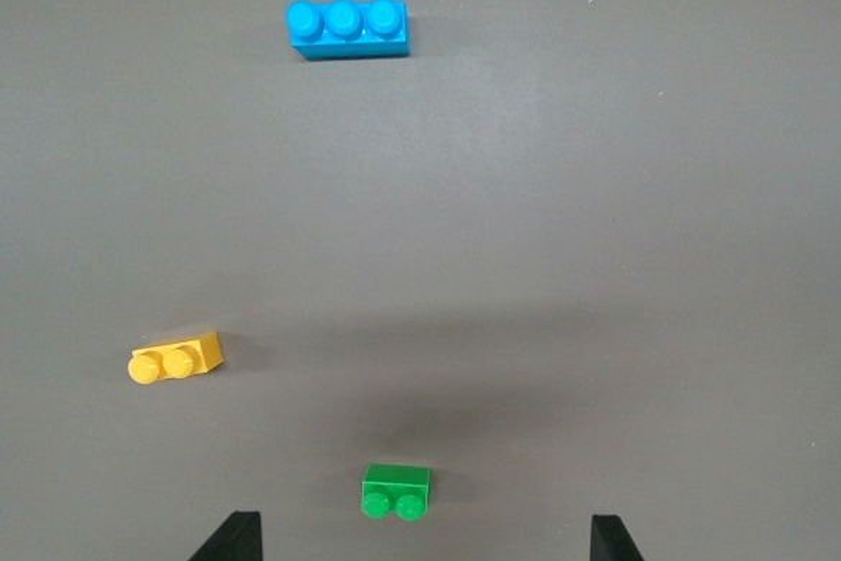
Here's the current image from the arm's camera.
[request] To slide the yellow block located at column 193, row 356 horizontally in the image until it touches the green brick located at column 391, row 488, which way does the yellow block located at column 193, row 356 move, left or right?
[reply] Right
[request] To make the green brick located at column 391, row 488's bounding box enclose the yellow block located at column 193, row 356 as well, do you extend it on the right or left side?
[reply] Left
